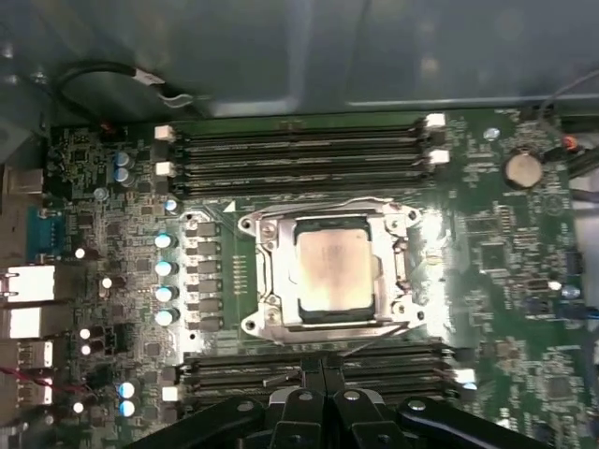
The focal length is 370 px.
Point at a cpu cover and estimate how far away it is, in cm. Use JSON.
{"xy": [269, 271], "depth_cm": 20.3}
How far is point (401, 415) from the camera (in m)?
0.106
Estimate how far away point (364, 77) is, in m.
0.183
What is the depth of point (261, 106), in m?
0.210
